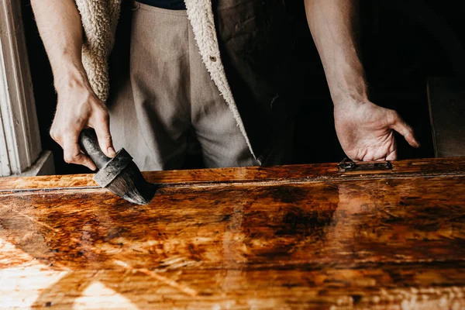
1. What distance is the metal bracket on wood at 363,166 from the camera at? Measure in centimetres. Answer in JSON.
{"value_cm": 105.0}
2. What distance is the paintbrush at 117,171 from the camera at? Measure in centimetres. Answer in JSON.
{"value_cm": 95.3}
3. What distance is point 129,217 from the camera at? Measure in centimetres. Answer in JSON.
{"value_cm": 95.9}
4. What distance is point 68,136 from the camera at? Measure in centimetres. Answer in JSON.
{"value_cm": 99.7}
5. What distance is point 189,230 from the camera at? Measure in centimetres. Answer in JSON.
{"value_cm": 91.5}
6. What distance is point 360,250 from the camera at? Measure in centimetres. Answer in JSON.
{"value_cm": 84.7}
